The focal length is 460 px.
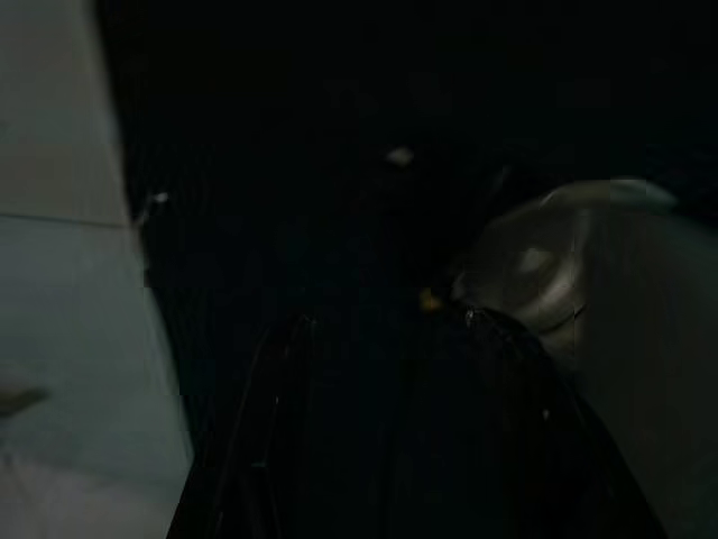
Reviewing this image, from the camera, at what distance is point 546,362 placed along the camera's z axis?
84mm

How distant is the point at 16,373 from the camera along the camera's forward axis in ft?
2.571

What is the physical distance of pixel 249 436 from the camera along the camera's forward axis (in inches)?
2.72

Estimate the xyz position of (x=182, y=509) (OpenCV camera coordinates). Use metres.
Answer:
(-0.024, 0.032, 0.060)

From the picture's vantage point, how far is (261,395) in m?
0.075

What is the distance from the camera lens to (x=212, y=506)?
60 mm

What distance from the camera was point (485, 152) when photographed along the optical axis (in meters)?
0.456

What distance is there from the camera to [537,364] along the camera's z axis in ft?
0.275

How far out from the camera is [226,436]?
2.74 inches

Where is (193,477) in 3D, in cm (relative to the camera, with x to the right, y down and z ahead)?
(-2.4, 3.0, 6.4)

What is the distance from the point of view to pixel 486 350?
0.101 meters
